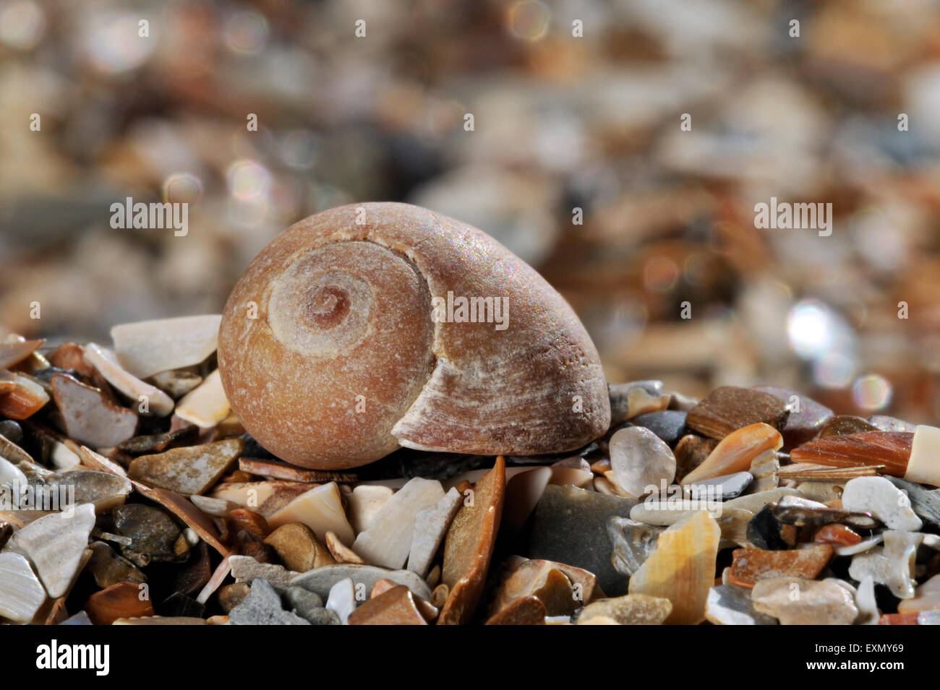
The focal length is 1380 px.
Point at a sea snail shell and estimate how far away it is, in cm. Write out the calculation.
Location: (401, 344)
Edge pixels: (224, 318), (601, 372)
Span in the image = √((601 - 224)² + (372 - 318)²) = 381 px
Actual span ≈ 1.3 cm
Depth = focal length · actual span / span in the image = 1380 · 1.3 / 381 = 4.7 cm
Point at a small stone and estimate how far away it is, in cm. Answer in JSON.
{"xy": [472, 545], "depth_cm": 4.3}
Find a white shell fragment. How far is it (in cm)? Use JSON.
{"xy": [165, 342], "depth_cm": 5.4}
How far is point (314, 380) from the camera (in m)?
0.04
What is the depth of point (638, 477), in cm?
4.7
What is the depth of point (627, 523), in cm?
4.4
